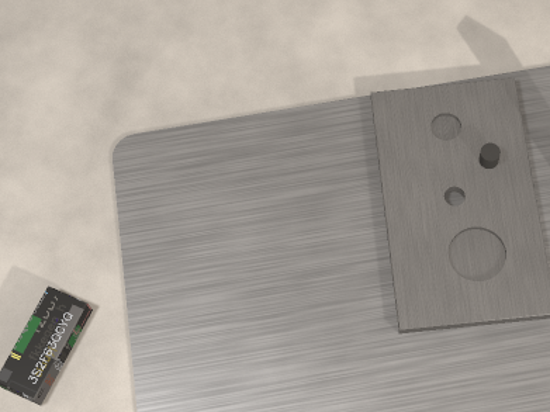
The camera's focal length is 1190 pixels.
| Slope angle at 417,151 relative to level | 0 degrees |
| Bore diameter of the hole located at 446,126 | 2 centimeters |
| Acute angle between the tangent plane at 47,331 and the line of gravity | 90 degrees |
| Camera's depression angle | 67 degrees |
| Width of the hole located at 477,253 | 3 centimeters |
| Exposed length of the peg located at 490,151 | 1 centimeter |
